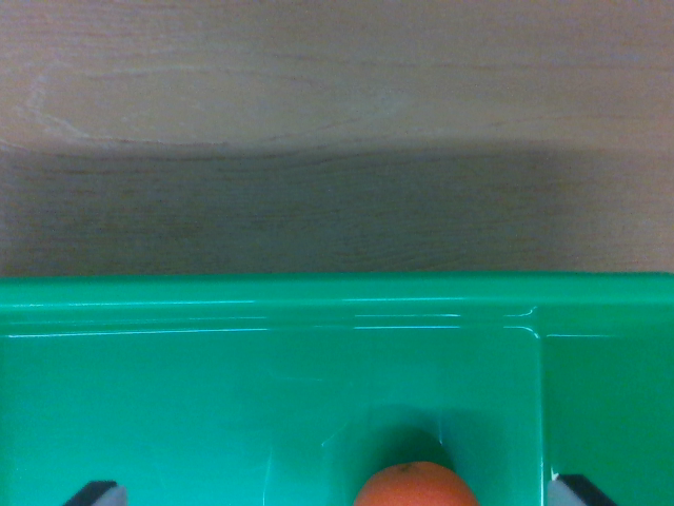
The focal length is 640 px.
Question: how far away is the surface at (531,231) from the camera in this shot
Answer in inches. Reply in plain English.
Answer: Along the camera's viewing axis, the surface at (531,231) is 15.0 inches out.

Question: Locate the orange fruit with one point.
Answer: (413,487)

Question: Guess how far the surface at (47,473) is from the lens. Answer in inches. Reply in plain English.
Answer: In this image, the depth of the surface at (47,473) is roughly 14.4 inches.

